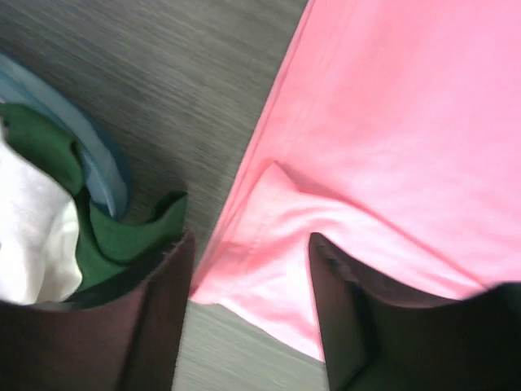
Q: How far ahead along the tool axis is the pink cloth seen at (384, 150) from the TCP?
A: The along-axis distance from the fingertips to the pink cloth seen at (384, 150) works out to 7.8cm.
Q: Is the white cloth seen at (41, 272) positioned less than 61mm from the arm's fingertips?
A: no
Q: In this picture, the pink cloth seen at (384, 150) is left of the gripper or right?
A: In the photo, the pink cloth seen at (384, 150) is found to the right of the gripper.
